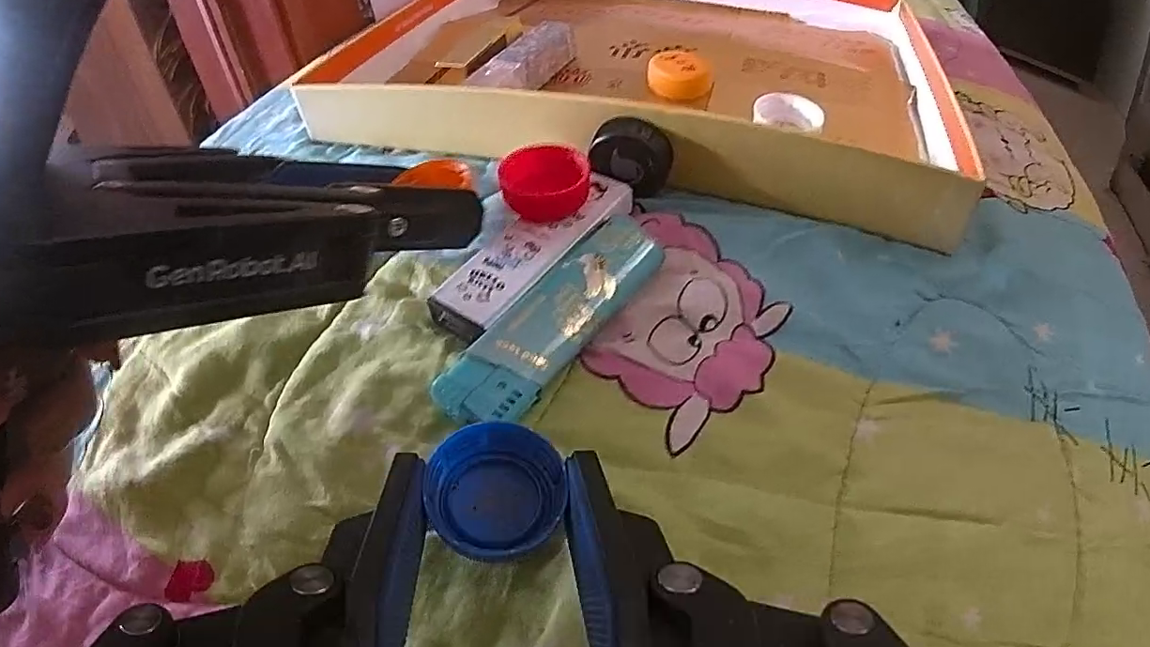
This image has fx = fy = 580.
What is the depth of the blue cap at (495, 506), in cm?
12.6
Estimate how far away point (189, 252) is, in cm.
8.5
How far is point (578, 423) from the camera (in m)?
0.15
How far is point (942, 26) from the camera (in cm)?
30.7
